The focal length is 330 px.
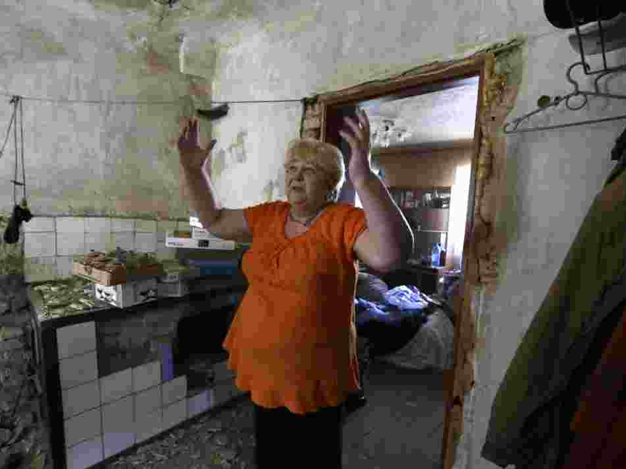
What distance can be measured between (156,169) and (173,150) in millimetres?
179

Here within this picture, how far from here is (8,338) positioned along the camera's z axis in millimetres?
1662

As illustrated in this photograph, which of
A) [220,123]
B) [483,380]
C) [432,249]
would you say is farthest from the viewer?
[432,249]

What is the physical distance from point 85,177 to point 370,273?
2.84 meters

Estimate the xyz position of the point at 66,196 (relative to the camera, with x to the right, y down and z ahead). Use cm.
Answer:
(-138, -21, 182)

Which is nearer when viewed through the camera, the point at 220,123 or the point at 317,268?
the point at 317,268

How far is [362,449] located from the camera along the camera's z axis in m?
1.66

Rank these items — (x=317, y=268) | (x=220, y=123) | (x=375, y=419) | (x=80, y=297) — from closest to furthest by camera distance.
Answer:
1. (x=317, y=268)
2. (x=80, y=297)
3. (x=375, y=419)
4. (x=220, y=123)

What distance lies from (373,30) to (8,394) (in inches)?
96.3

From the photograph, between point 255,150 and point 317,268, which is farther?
point 255,150

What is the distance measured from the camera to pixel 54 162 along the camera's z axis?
1.78m

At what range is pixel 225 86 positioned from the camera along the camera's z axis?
7.28ft

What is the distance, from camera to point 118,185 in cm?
200

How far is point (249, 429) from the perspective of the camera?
1.73 m

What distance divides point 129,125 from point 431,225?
384 centimetres

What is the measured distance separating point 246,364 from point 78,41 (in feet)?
6.48

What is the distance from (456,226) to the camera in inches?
171

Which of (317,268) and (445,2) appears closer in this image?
(317,268)

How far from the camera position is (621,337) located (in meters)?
0.46

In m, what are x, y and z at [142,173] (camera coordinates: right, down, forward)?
(-1.09, -0.39, 2.09)

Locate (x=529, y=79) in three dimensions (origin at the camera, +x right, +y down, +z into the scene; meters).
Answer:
(0.67, -0.48, 1.04)

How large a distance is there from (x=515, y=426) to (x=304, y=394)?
48cm

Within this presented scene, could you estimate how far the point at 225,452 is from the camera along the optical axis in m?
1.57
